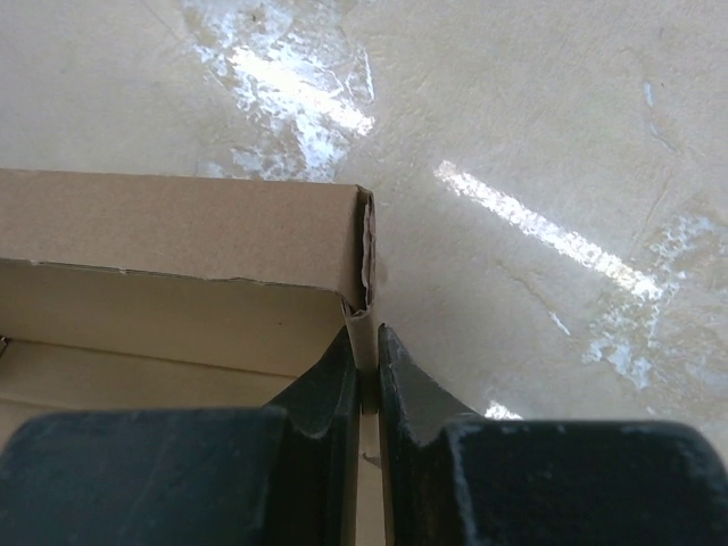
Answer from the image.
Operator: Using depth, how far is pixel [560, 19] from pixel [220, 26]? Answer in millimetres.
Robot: 148
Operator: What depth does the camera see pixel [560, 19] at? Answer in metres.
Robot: 0.179
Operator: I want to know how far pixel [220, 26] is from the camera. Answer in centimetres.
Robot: 20.2
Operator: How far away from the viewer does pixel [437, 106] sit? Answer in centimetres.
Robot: 19.0
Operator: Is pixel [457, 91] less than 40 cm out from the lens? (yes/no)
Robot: yes
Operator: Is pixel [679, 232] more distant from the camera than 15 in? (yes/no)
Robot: no
